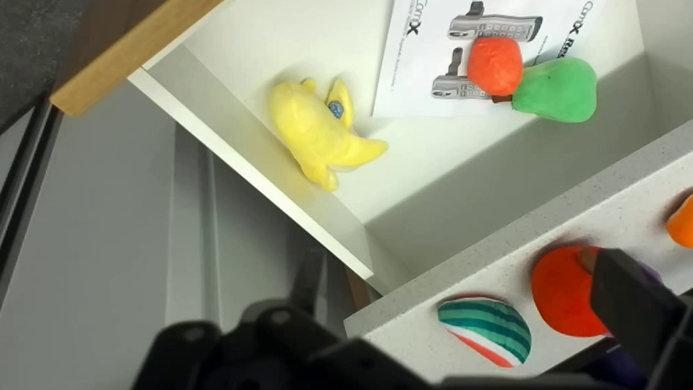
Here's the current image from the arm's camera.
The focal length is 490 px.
Operator: depth of the spot at (34, 319)
Robot: roughly 54.1 centimetres
Operator: what depth is the spot at (286, 148) at
Robot: roughly 50.7 centimetres
Operator: What's the depth of the spot at (291, 210) in this frame?
Robot: roughly 43.6 centimetres
